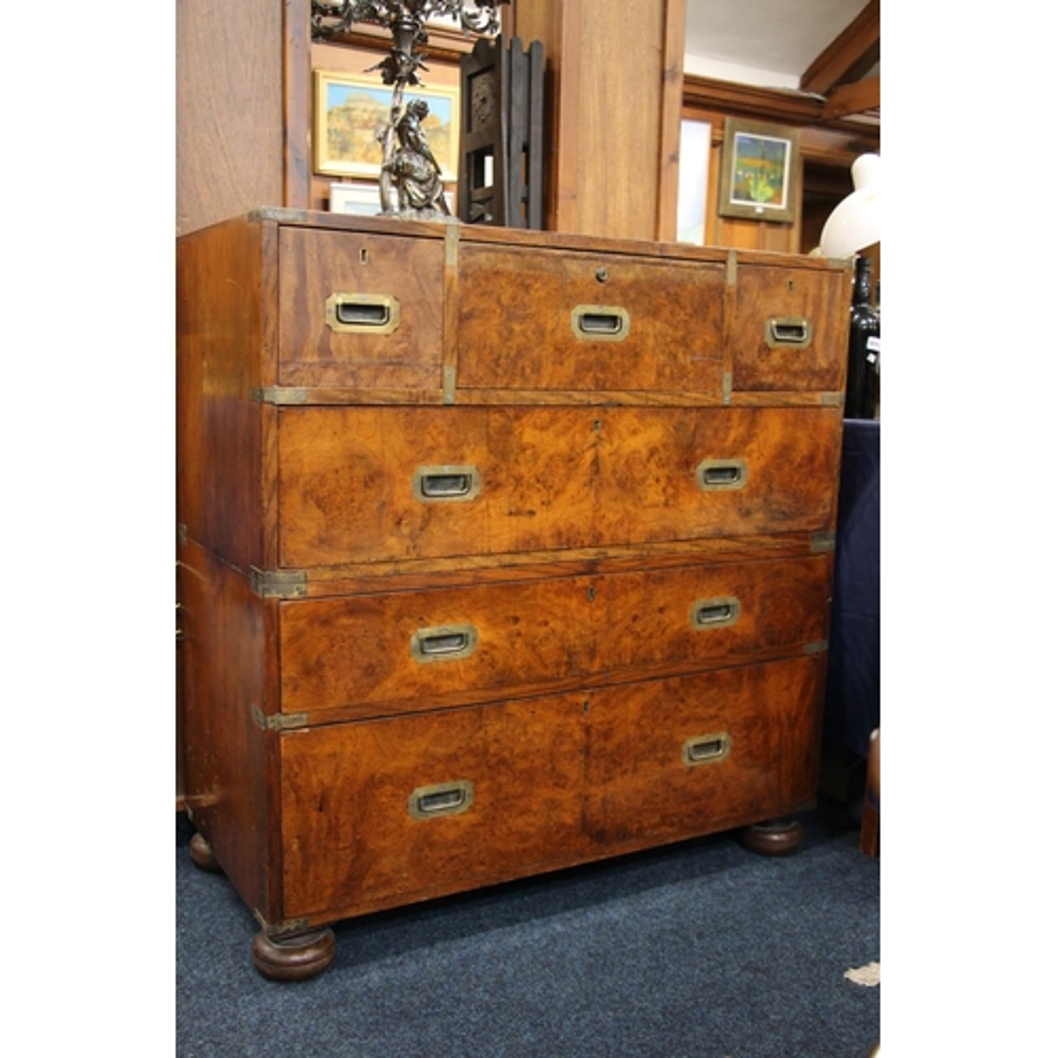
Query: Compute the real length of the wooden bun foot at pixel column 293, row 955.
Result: around 12 cm
